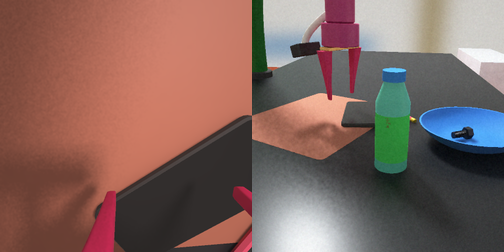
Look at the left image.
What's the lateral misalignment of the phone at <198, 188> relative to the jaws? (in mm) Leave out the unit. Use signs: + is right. 31
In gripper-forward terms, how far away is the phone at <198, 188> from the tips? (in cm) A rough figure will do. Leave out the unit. 3
